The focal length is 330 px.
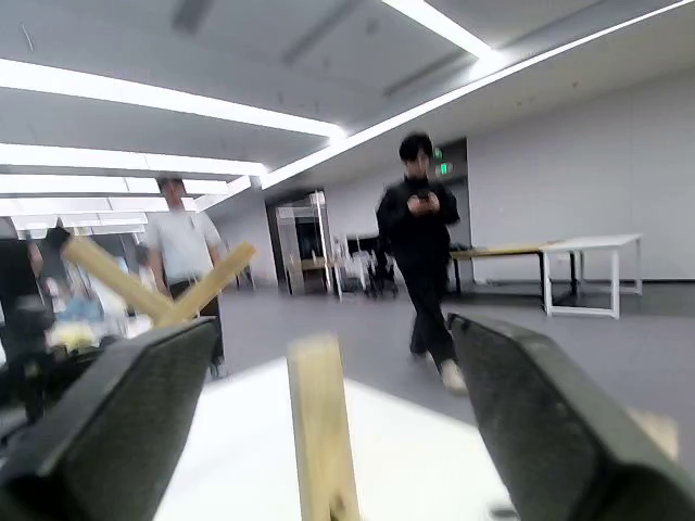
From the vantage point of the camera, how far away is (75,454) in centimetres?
4.9

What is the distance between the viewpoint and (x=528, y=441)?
6.7 cm

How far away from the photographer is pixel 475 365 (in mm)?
85

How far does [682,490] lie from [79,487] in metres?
0.088

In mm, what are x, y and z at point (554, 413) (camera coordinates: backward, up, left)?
(-61, -24, -39)

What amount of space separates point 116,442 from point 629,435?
0.085 meters

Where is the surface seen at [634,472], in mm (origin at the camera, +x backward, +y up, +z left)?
(-47, -27, -42)

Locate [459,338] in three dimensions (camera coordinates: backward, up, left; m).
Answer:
(-0.093, -0.015, -0.033)

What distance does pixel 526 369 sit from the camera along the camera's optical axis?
6.7 cm

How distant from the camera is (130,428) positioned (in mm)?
60

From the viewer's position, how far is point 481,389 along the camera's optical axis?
8.2 cm

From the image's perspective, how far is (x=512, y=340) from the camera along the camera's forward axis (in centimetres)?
7.2

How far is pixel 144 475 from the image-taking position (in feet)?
0.210

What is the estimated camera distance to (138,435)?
0.206ft
